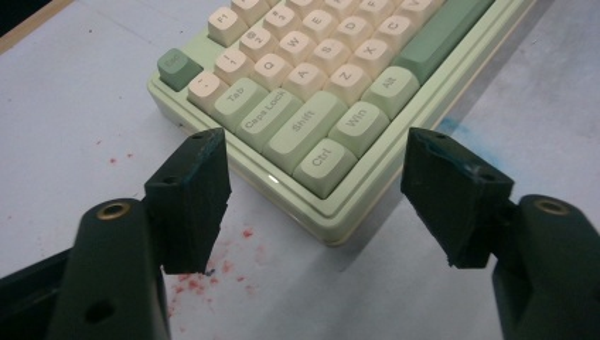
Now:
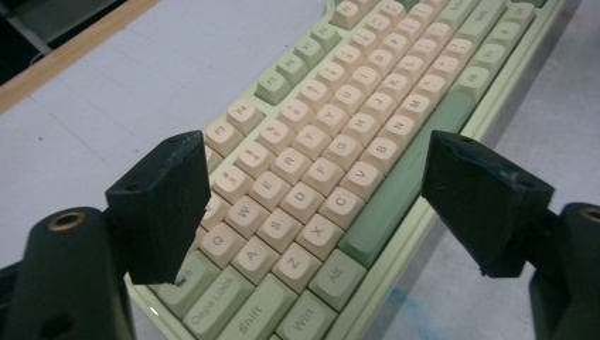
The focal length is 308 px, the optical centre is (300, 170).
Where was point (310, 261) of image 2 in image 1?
[363, 73]
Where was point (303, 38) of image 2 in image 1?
out of view
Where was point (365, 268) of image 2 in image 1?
[419, 83]
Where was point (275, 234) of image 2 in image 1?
[326, 56]
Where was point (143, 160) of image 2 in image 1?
on the gripper
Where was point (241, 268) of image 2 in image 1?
[293, 84]
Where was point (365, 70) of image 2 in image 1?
out of view
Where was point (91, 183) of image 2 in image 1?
[139, 60]
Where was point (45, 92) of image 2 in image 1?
out of view
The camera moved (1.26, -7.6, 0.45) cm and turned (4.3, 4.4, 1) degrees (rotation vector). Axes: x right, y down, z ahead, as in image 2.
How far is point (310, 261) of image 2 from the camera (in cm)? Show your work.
Match in image 1: (363, 73)
Lens distortion: small
Corrected for the turn = (363, 73) rotated by (-4.3, -4.4, -1) degrees = (336, 98)
Disparity in y = 98 − 261 = -163 px
Pixels from centre = 98 − 170 = -72 px
Depth = (focal length × move down − pixels from centre × move ahead) / disparity = (308 × (-7.6) − (-72) × 0.45) / (-163) = (-2340.8 − (-32.4)) / (-163) = -2308.4 / (-163) = 14.2 cm
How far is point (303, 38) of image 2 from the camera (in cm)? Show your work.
Match in image 1: out of view, so can't triangulate
Estimated depth ≈ 21.3 cm
